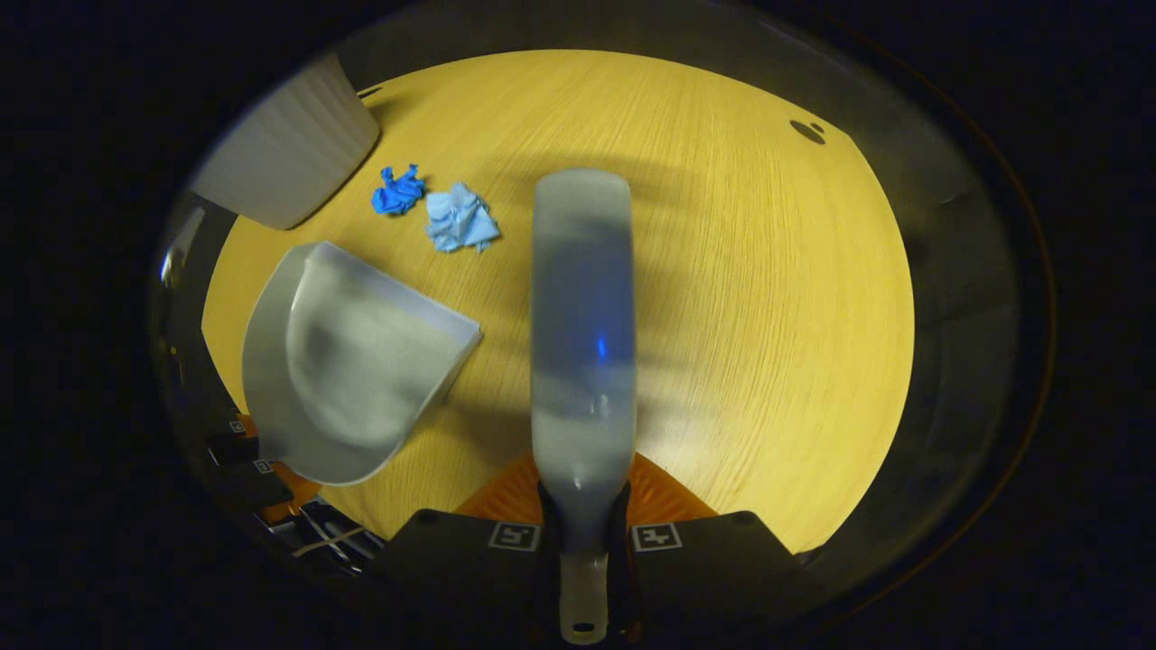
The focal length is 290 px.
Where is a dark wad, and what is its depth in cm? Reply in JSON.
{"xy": [396, 192], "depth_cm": 17.0}
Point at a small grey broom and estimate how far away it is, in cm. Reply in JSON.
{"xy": [582, 326], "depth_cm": 8.6}
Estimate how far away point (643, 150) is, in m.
0.196
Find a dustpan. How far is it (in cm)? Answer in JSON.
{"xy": [348, 362], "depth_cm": 17.4}
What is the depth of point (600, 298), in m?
0.087
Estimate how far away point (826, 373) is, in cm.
17.4
